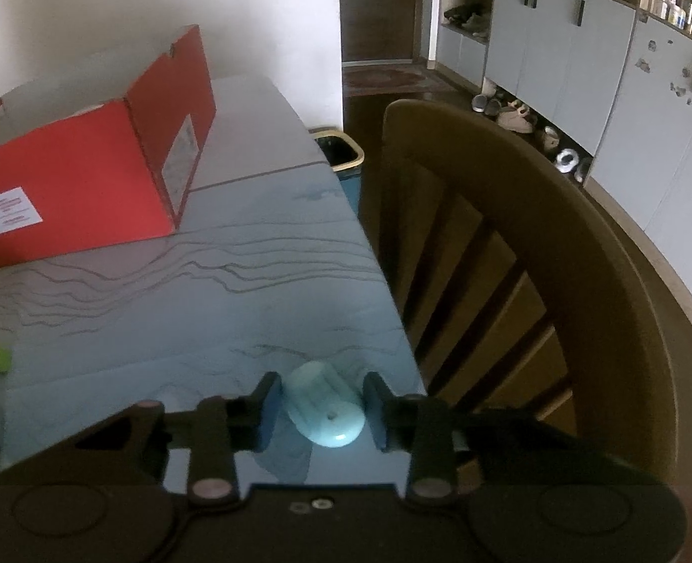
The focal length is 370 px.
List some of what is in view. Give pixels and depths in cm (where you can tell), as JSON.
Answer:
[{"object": "wooden chair", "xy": [532, 303]}, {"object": "pale turquoise ribbed cylinder", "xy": [327, 411], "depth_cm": 13.3}]

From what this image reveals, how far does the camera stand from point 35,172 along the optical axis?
0.168 meters

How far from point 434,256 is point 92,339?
1.147 feet

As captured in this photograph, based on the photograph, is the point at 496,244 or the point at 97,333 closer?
the point at 97,333

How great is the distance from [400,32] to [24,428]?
3076mm

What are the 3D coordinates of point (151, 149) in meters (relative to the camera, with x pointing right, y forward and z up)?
(-0.118, 0.196, 0.082)

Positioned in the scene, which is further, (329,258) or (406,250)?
(406,250)

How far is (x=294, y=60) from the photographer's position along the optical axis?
3.414 feet

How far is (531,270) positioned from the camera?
0.264 m

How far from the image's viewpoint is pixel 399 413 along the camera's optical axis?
10.0cm

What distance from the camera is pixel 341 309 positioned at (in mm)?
201

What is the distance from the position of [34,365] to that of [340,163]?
1138mm

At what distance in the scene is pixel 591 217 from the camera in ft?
0.661

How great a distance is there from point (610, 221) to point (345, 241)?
173.6 cm

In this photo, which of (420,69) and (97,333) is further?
(420,69)

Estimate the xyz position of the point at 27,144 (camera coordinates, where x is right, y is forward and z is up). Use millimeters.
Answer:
(-189, 151, 85)

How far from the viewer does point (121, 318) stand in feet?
0.638

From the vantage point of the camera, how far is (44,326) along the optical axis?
0.617 ft
